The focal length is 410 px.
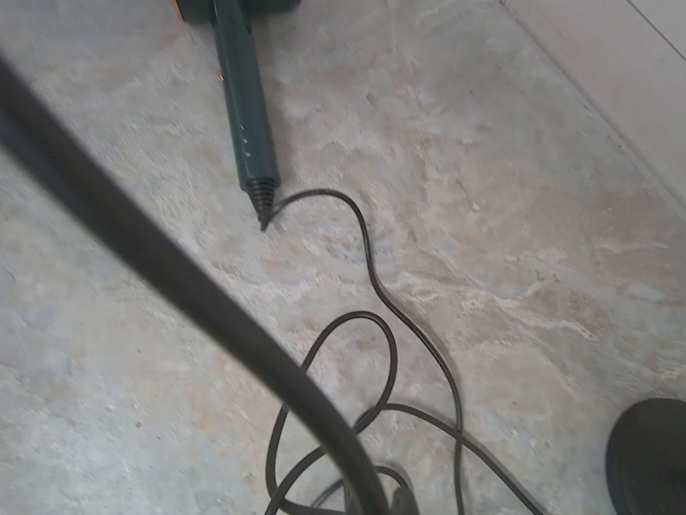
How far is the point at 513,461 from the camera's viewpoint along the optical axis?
11.86 inches

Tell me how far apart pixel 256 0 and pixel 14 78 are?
40.5 centimetres

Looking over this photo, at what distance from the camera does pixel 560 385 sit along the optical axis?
12.64 inches

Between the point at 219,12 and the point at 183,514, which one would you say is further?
the point at 219,12

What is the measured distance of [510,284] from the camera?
1.141 ft

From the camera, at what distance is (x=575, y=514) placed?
291mm

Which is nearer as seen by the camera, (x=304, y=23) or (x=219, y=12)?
(x=219, y=12)

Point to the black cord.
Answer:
(117, 220)

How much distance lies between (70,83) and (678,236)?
0.585m

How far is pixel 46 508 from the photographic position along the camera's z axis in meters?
0.285

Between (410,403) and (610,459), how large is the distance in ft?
0.541

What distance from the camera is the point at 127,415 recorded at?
1.002ft

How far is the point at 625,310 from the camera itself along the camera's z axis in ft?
1.131

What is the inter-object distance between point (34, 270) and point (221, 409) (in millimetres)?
179

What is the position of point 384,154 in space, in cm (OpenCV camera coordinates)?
(4.0, -8.9, 38.5)

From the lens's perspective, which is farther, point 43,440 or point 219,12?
point 219,12

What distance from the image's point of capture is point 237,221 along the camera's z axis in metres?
0.358

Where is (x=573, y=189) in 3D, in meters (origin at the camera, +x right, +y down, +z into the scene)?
(0.227, -0.061, 0.382)
